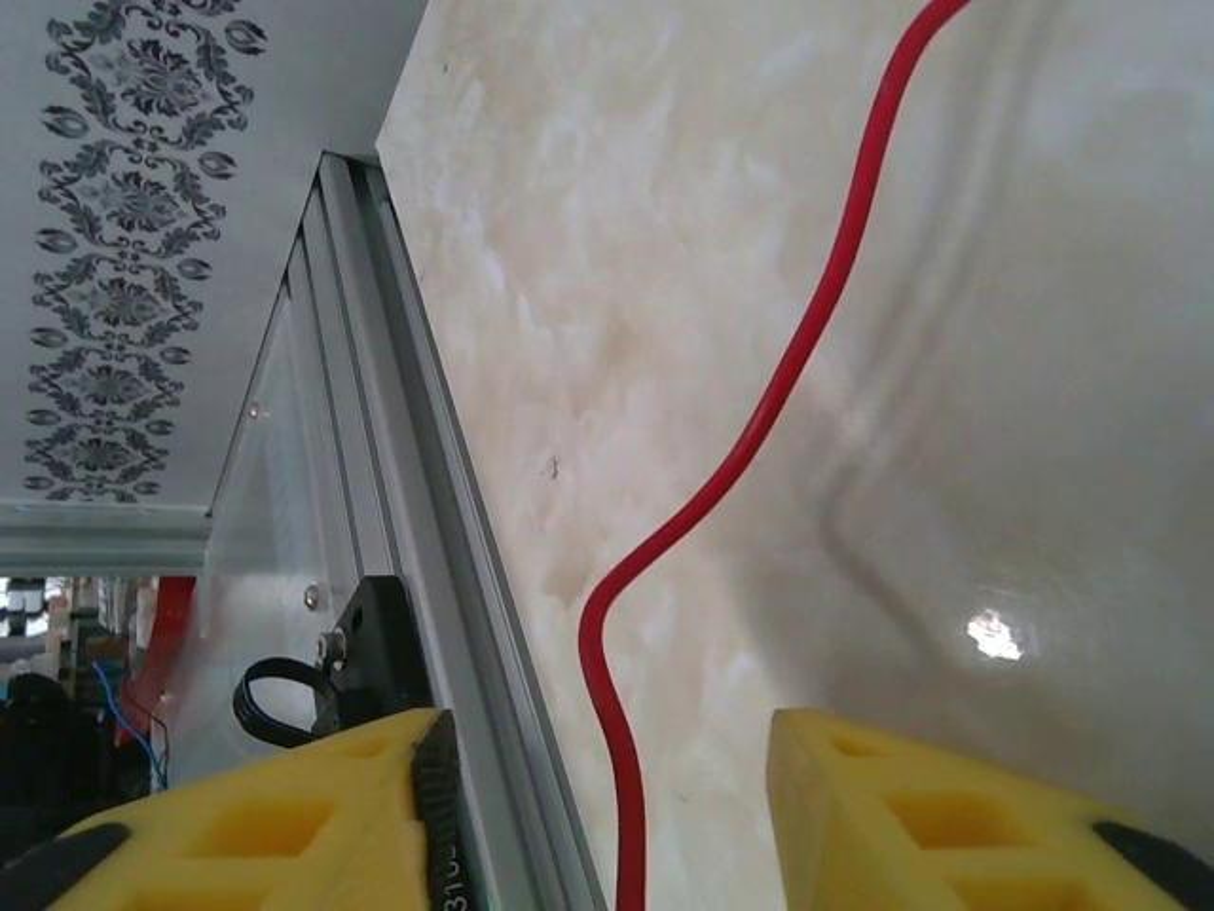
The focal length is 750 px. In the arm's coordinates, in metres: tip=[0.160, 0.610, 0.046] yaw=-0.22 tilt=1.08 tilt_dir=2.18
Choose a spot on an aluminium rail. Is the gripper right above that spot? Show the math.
Aluminium rail: pixel (437, 627)
Where the gripper would land: (771, 723)
Offset right in the image ≈ -0.124 m
Offset up in the image ≈ 0.012 m
Image right, in the arm's axes = (cos(yaw), sin(yaw)) = (cos(-0.22), sin(-0.22)) = (0.976, -0.218)
Image up, in the arm's axes = (-sin(yaw), cos(yaw)) = (0.218, 0.976)
Move = offset right · image right + offset up · image up = -0.124 · (0.976, -0.218) + 0.012 · (0.218, 0.976) = (-0.118, 0.039) m
New position = tip + move = (0.160, 0.610) + (-0.118, 0.039) = (0.042, 0.649) m
Distance to move = √((-0.118)² + 0.039²) = 0.124 m
Lined up (within 0.02 m)? 0.124 ≥ 0.02, so no
